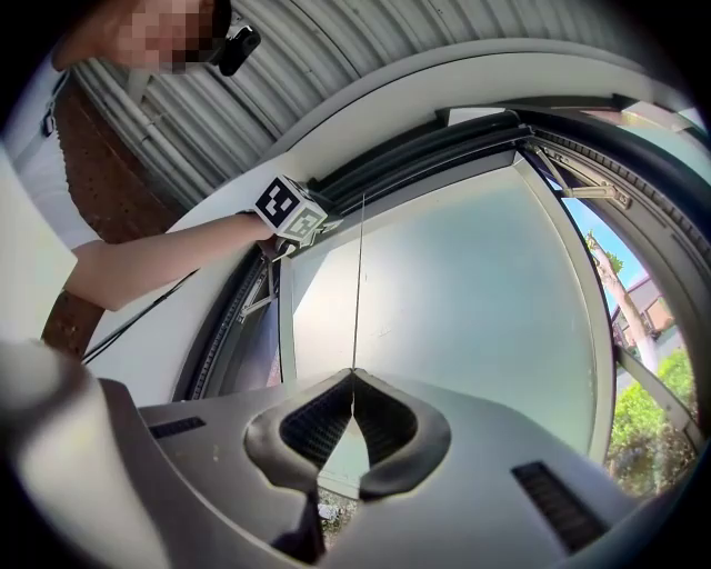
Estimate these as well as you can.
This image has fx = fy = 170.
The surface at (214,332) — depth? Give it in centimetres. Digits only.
34.4

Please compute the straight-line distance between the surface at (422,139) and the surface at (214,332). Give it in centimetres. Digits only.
68.5

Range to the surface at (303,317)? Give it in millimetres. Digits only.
516

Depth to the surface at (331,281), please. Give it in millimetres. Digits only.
489

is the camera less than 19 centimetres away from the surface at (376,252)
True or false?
False

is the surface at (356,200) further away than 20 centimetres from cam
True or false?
True

